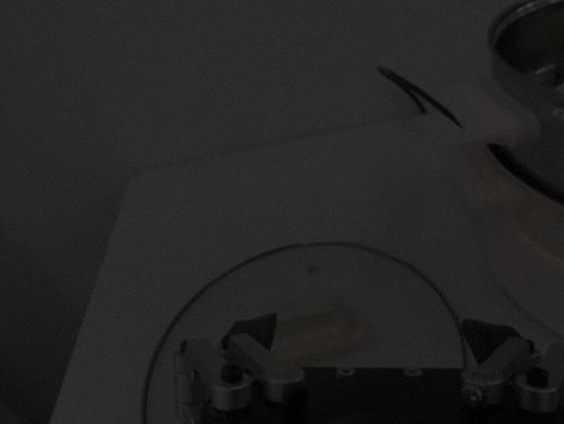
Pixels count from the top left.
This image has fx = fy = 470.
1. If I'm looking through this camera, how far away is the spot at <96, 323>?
49.0 centimetres
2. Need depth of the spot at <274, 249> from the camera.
50.9 centimetres
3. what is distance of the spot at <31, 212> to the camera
72.3 centimetres
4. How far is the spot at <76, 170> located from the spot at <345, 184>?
38.1 centimetres
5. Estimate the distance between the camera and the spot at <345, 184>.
58.0 centimetres
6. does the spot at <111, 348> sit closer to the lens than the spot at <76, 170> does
Yes
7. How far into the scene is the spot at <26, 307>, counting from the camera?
82.8 centimetres
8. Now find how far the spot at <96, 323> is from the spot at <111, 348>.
4.2 centimetres
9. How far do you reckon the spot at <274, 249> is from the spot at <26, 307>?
53.4 centimetres
